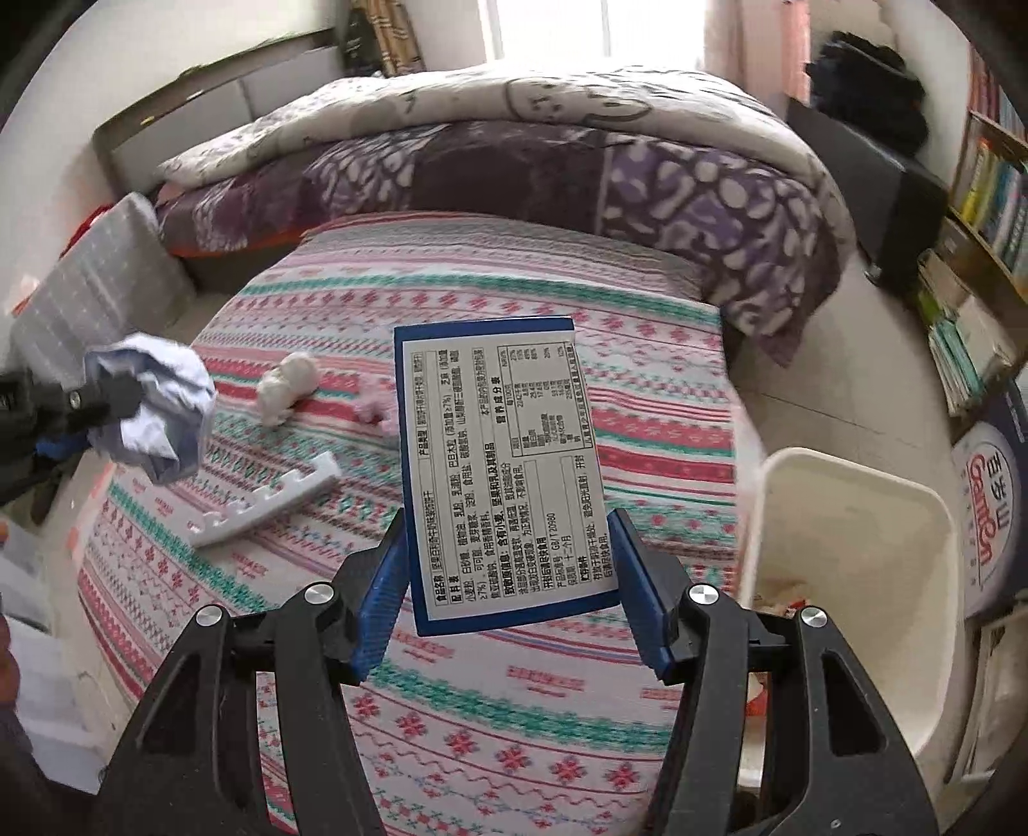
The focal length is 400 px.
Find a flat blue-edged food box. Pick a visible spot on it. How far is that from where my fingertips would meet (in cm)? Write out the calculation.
Where the fingertips would meet: pixel (517, 529), depth ≈ 12.9 cm
Flat blue-edged food box: pixel (502, 463), depth ≈ 10.6 cm
Ahead = object depth − fingertip depth = 10.6 − 12.9 = -2.3 cm
Right of the fingertips ≈ -0.4 cm
Down from the fingertips ≈ -2.5 cm
Straight-line distance = √(ahead² + right² + down²) = √((-2.3)² + (-0.4)² + (-2.5)²) = 3.4 cm
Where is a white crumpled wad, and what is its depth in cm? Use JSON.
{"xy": [286, 383], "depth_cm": 27.8}
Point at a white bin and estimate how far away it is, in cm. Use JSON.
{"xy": [841, 547], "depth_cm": 27.0}
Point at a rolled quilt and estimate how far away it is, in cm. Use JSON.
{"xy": [577, 168], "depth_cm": 39.5}
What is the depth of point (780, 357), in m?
0.415
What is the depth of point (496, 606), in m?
0.096
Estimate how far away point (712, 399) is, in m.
0.261
